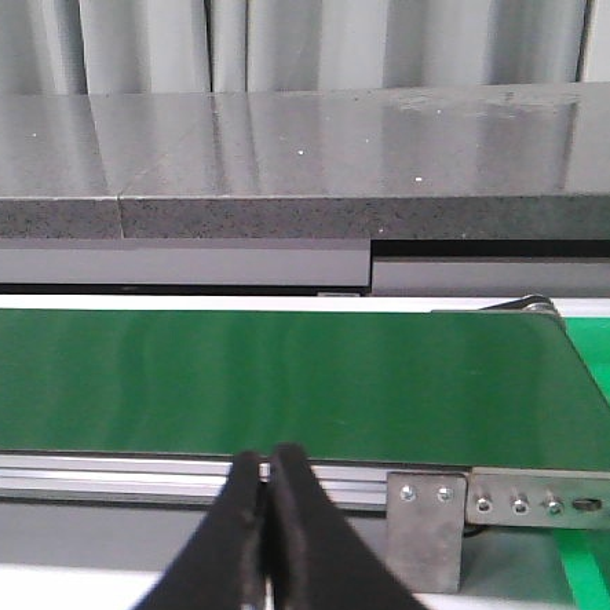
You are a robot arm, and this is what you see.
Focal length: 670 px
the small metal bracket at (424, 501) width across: 3 cm
